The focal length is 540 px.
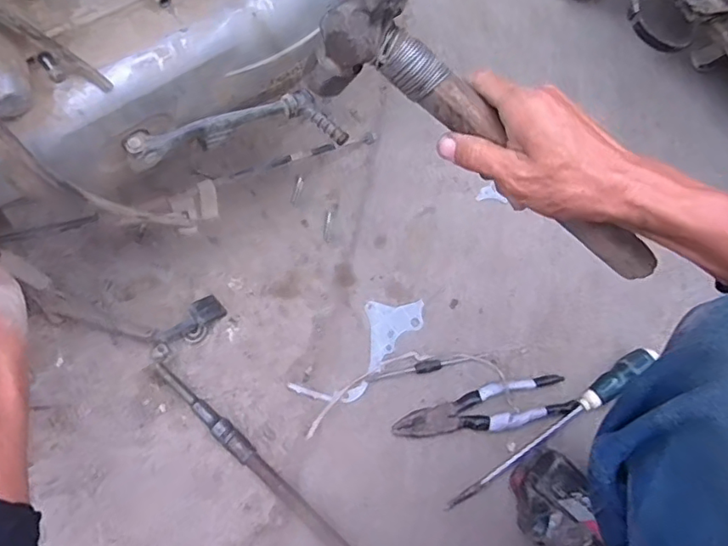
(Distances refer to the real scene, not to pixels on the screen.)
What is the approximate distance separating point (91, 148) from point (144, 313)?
0.286m

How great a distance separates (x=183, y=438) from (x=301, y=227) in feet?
0.886

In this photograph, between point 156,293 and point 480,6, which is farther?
point 480,6

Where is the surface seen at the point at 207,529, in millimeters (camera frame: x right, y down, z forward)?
(-162, 262, 592)

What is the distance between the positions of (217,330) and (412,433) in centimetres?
24.8

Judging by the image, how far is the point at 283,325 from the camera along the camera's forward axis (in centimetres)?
63.8

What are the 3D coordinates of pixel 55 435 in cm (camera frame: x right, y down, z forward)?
(-33.7, 17.4, 61.1)

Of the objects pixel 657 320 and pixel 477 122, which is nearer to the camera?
pixel 477 122

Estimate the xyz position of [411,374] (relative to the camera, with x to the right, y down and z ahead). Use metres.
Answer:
(0.054, 0.113, 0.637)

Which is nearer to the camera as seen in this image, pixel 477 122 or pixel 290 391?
pixel 477 122

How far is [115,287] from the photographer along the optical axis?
0.642 m

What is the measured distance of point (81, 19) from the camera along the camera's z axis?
0.367m

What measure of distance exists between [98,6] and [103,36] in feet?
0.085

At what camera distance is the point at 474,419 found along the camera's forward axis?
0.619 meters

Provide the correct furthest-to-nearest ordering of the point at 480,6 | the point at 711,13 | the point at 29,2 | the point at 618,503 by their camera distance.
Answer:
the point at 480,6 > the point at 711,13 > the point at 29,2 > the point at 618,503

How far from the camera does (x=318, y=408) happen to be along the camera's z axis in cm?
61.7

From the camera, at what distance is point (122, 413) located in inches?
24.36

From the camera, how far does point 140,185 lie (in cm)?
67.1

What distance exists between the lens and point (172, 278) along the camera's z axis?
0.649m

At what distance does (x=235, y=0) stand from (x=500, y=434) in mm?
515

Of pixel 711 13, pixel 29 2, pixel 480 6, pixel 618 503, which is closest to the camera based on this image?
pixel 618 503

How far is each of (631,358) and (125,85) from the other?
1.926ft

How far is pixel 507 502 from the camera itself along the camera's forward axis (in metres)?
0.610
